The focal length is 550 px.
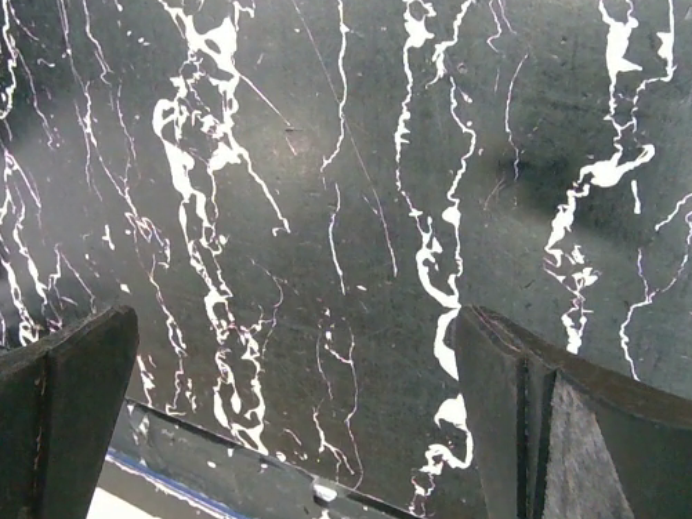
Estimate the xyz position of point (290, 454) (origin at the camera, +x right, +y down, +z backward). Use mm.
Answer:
(-34, 117, -326)

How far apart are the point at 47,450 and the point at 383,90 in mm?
163

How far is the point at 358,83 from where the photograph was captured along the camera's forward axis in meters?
0.210

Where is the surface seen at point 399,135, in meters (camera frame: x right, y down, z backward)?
(0.021, -0.048, -0.211)

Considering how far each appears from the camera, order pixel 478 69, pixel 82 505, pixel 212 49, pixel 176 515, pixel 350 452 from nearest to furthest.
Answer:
pixel 82 505 → pixel 478 69 → pixel 212 49 → pixel 350 452 → pixel 176 515

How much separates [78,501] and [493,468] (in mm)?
88

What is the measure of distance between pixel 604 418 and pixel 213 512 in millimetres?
379

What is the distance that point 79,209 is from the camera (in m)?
0.324

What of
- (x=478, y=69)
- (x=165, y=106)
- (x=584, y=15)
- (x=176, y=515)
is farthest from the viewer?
(x=176, y=515)

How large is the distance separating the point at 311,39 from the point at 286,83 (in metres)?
0.022

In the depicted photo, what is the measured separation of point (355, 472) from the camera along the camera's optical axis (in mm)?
305

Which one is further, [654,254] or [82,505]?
[654,254]

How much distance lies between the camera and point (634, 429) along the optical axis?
0.069 m

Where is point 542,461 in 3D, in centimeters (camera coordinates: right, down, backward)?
(3.4, 3.5, -9.6)

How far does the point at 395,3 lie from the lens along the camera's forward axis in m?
0.191

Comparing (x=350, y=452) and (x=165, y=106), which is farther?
(x=350, y=452)

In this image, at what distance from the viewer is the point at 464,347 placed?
141 millimetres

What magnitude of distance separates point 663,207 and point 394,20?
11.1 cm

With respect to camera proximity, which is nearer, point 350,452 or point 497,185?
point 497,185

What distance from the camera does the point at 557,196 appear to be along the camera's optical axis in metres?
0.194

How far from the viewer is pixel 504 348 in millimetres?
112

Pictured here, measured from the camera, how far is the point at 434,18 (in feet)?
0.615

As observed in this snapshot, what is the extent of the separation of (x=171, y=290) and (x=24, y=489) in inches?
9.17
